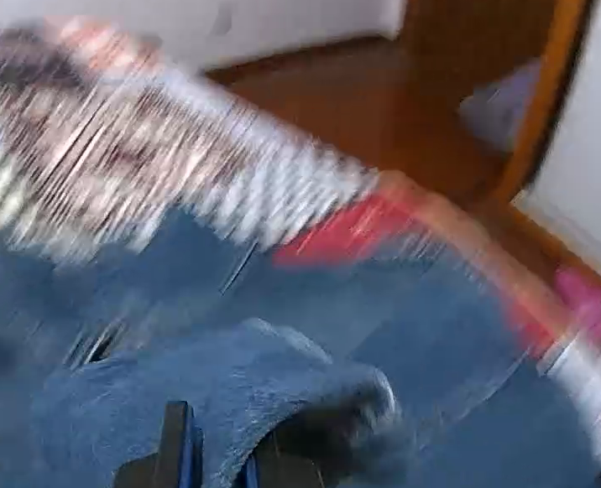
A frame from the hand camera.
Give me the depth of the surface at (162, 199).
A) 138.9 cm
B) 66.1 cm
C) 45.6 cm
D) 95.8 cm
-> C) 45.6 cm
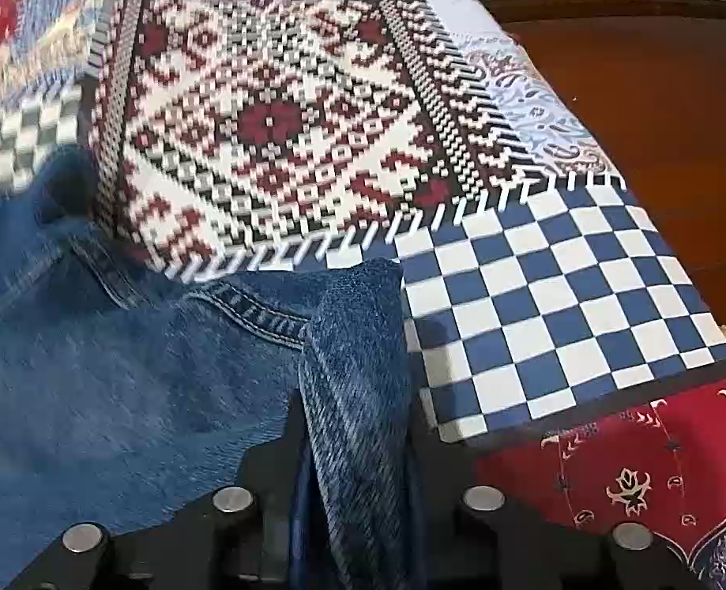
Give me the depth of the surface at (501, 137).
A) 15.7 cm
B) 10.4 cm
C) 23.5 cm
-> C) 23.5 cm
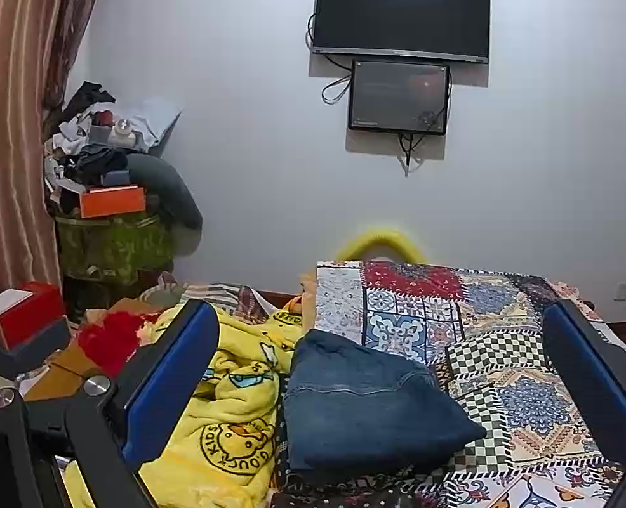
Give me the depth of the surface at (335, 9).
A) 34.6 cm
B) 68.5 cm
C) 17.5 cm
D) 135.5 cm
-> D) 135.5 cm
